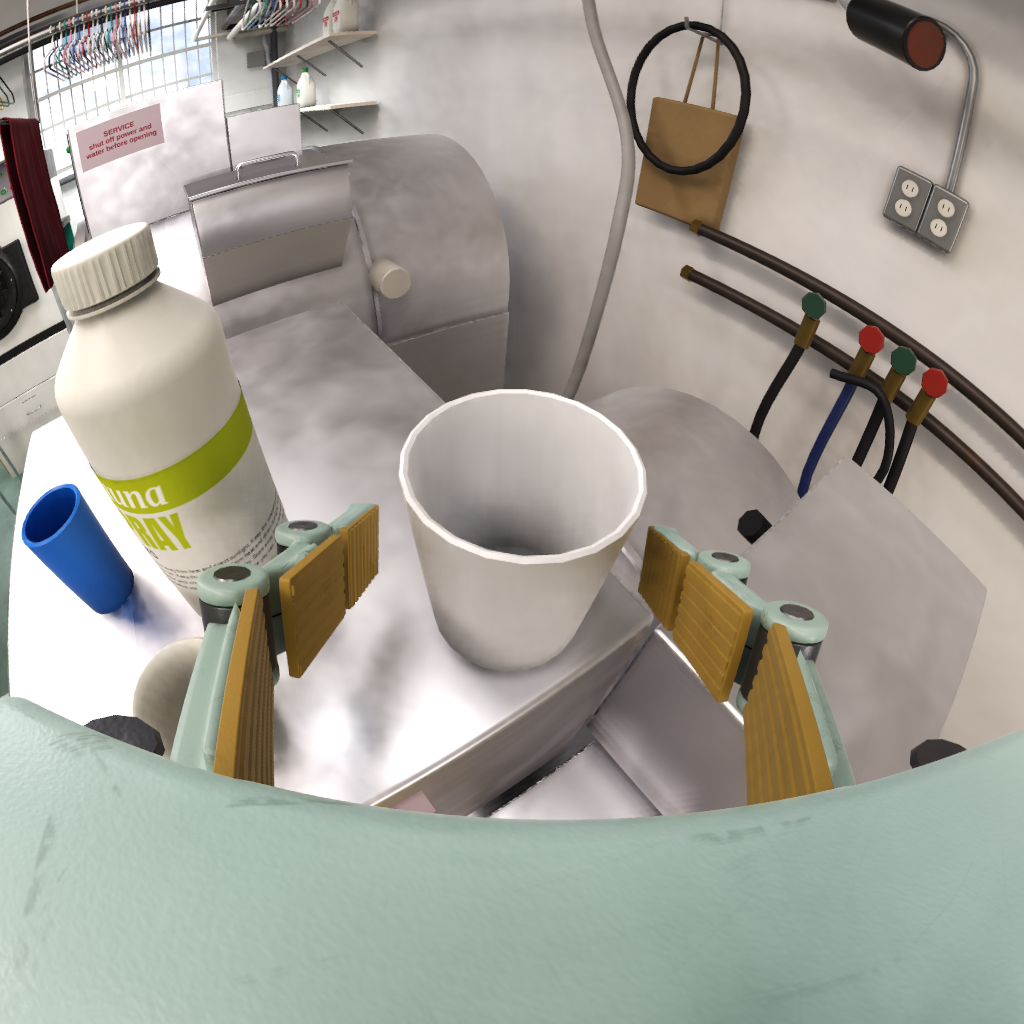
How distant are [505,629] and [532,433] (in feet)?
0.28

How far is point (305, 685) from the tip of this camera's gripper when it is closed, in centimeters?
11.7

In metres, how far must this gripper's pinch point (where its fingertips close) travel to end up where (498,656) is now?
0.04

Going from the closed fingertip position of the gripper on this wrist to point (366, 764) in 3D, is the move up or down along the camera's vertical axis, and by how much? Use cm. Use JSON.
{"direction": "down", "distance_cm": 9.0}

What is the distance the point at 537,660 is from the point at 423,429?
117mm

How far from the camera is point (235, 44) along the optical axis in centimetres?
221.5

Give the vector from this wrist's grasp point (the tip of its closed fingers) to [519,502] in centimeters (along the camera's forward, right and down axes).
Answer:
(4.8, 0.3, -2.6)

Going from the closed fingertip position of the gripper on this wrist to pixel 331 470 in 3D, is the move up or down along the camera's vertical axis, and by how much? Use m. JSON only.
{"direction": "up", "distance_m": 0.048}

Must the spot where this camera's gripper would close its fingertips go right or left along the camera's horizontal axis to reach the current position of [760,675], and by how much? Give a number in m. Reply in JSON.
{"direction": "right", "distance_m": 0.067}

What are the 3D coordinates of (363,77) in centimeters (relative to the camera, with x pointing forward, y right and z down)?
(187.7, -83.1, -243.0)

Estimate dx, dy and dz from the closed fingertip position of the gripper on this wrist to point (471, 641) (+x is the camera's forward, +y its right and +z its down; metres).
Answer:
(0.006, -0.018, 0.035)

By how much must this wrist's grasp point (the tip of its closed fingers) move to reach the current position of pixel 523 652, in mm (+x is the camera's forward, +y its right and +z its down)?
(7, 5, 40)

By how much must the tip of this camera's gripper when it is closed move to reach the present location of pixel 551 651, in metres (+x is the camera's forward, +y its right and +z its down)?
(0.018, 0.018, 0.043)

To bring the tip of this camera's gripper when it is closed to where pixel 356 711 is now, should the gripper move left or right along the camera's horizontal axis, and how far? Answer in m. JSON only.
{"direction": "left", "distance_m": 0.072}

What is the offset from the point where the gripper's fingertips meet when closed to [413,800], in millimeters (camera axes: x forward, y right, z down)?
(10, -49, 121)

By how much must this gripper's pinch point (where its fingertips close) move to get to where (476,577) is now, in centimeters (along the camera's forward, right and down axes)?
(-4.2, -1.2, 0.0)

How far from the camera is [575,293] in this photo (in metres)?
1.53

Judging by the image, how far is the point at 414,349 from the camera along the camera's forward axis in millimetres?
1265

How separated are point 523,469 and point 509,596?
0.277 ft

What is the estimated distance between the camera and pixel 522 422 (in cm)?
21.3
